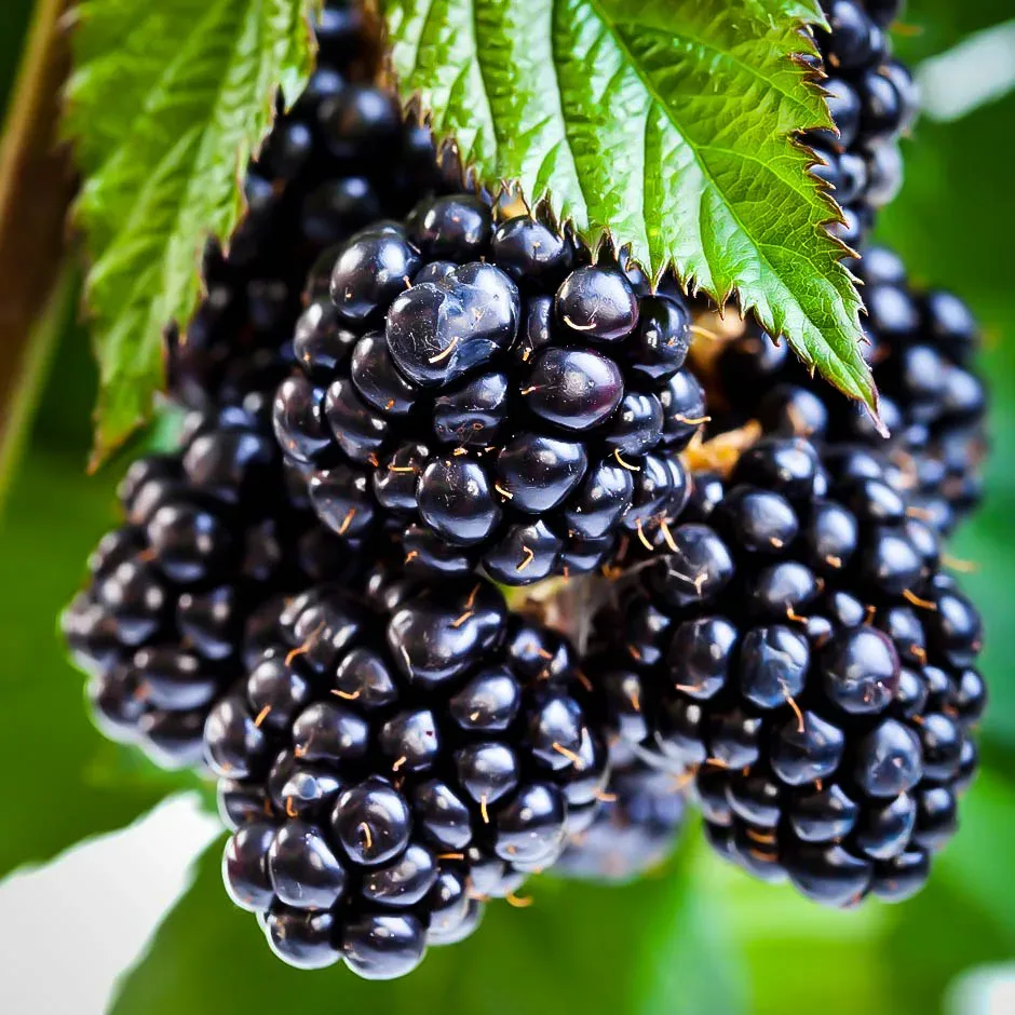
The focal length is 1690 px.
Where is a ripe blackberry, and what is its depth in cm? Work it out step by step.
Position in the image: (803, 677)
Endpoints: (742, 457), (871, 891)
Span in pixels = √((871 − 742)² + (891 − 457)²) = 453 px
True span ≈ 2.6 cm
Depth = focal length × true span ÷ span in pixels = 1690 × 2.6 ÷ 453 = 9.7 cm
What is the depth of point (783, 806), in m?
0.10
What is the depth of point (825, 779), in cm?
9.7
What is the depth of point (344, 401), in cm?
9.0
